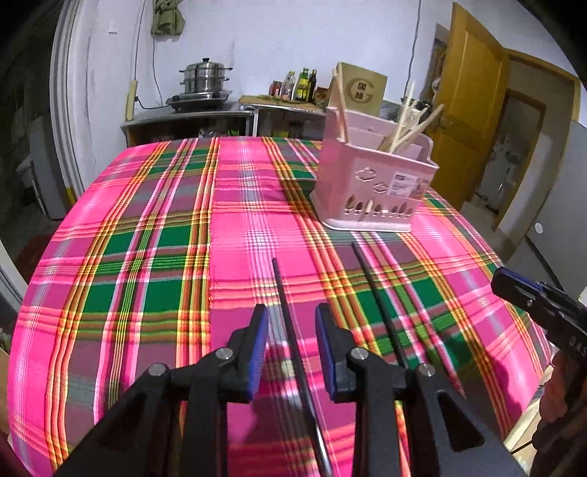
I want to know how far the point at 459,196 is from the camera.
1.623 m.
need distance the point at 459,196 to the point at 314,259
2.141 m.
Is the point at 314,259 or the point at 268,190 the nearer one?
The point at 314,259.
